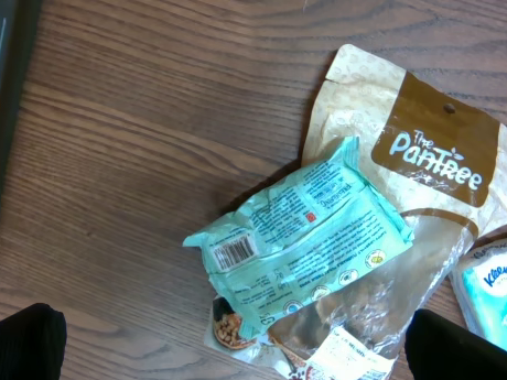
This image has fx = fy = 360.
If the robot picked up the teal packet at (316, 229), which horizontal direction would it need to carry it to reach the small Kleenex pack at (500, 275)? Answer: right
Determine whether the brown PanTree pouch must move left or right to become horizontally centred in the image. Answer: left
In this gripper camera view, is the teal packet too wide to fit between fingers that open to 4 centimeters? (yes/no) Answer: Yes
From the small Kleenex pack, is the brown PanTree pouch down or up in the frame? Answer: up
